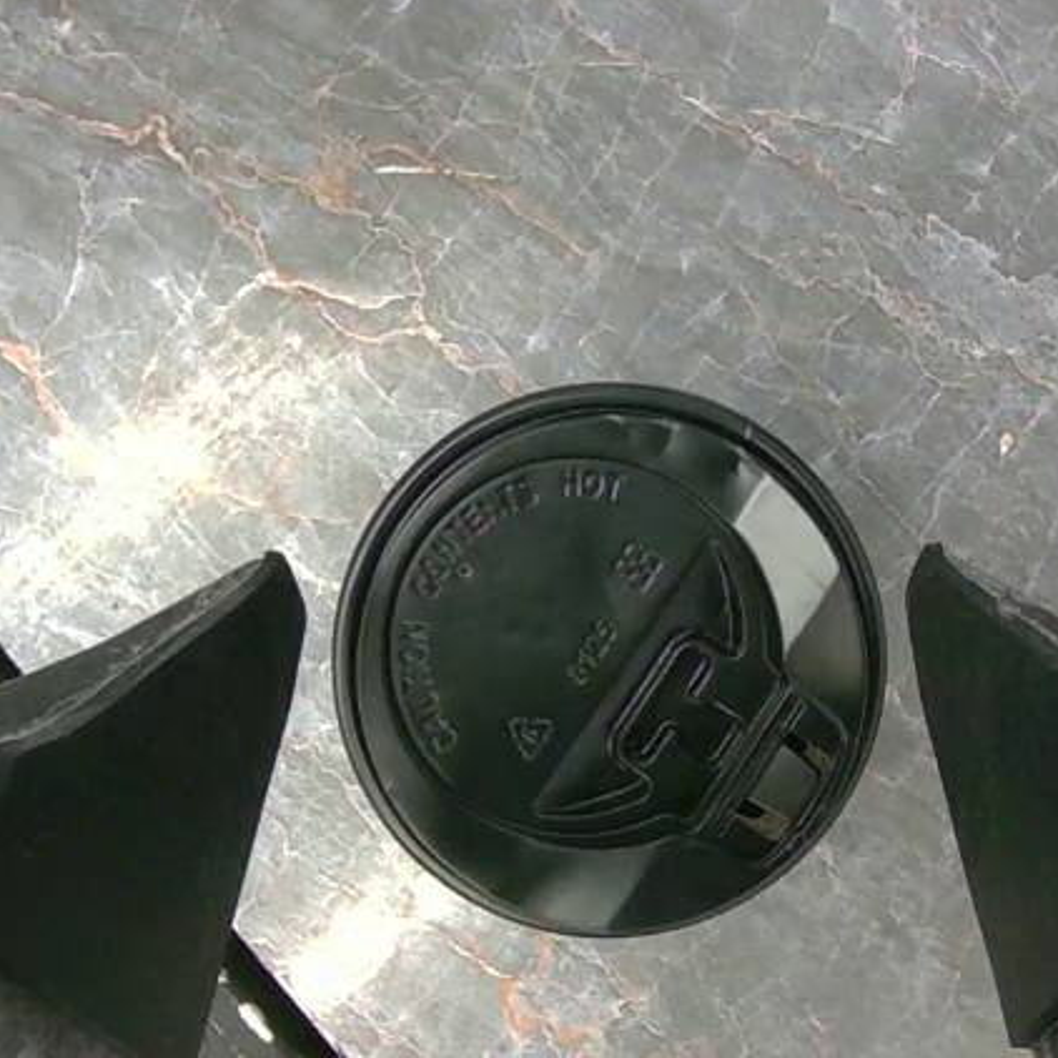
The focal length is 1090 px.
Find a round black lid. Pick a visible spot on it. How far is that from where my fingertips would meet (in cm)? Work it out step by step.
Where the fingertips would meet: pixel (602, 582), depth ≈ 15.0 cm
Round black lid: pixel (607, 658), depth ≈ 14.7 cm
Forward = object depth - fingertip depth = 14.7 - 15.0 = -0.3 cm
Right of the fingertips ≈ 0.1 cm
Down from the fingertips ≈ 1.0 cm
Distance = √(forward² + right² + down²) = √((-0.3)² + 0.1² + 1.0²) = 1.0 cm
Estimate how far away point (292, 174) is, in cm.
27.0
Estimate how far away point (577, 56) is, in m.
0.272
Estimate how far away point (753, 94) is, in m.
0.273
